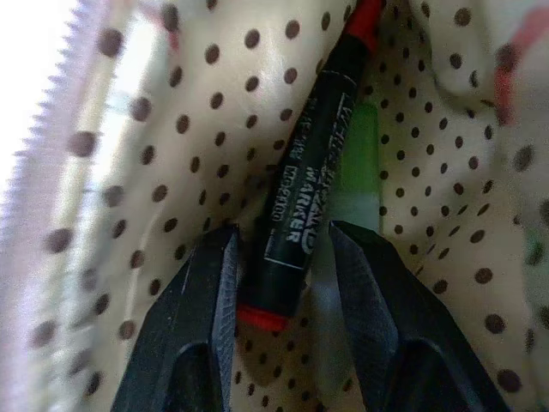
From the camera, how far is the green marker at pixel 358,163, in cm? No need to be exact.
12
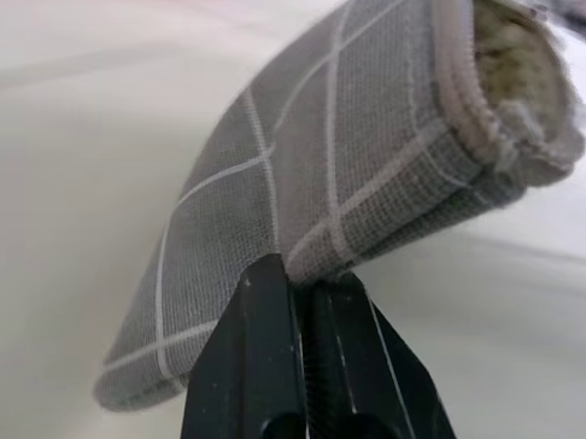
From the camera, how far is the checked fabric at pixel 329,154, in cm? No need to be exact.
8
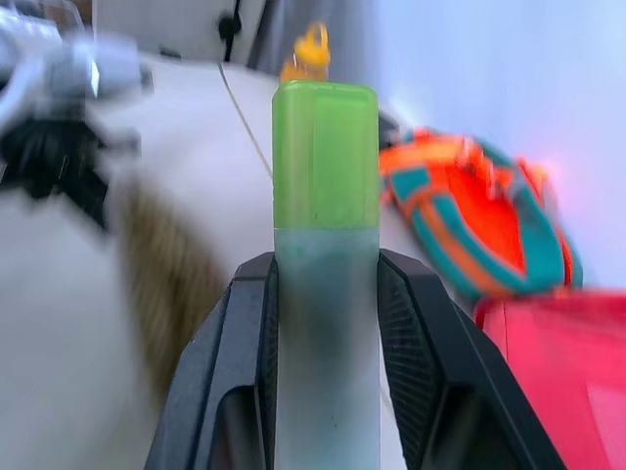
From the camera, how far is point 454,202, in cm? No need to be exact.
46
